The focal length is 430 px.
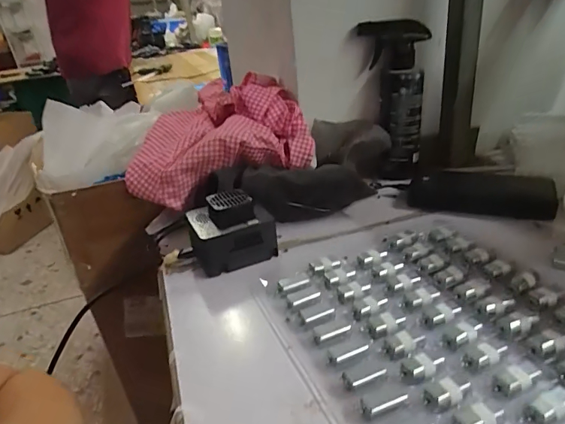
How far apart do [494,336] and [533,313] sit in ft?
0.148

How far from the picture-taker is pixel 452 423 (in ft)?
0.827

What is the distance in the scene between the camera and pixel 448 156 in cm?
58.2

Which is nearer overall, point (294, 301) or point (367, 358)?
point (367, 358)

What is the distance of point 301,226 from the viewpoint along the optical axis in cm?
49.5

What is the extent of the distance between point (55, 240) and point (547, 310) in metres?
2.022

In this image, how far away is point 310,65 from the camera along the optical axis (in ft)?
2.209

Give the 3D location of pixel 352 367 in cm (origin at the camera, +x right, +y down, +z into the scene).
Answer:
(4.9, 10.8, 29.5)

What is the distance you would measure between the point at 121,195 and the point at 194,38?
240.7 cm

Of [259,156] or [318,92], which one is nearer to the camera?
[259,156]

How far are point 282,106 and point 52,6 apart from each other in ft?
6.281

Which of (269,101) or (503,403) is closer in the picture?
(503,403)

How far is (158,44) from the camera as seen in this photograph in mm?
2338

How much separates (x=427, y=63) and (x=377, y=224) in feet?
0.764

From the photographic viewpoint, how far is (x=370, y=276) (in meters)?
0.386

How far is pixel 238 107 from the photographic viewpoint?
1.898 ft

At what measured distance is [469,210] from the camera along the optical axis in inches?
19.38

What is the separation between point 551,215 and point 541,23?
1.128ft

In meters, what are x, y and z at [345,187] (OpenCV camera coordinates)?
(0.070, -0.027, 0.471)

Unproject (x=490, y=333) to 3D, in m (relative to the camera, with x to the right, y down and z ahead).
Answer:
(0.152, 0.089, 0.312)

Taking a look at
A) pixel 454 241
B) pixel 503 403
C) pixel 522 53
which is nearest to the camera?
pixel 503 403

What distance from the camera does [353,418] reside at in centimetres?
26.8

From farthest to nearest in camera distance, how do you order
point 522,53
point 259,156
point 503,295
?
point 522,53, point 259,156, point 503,295
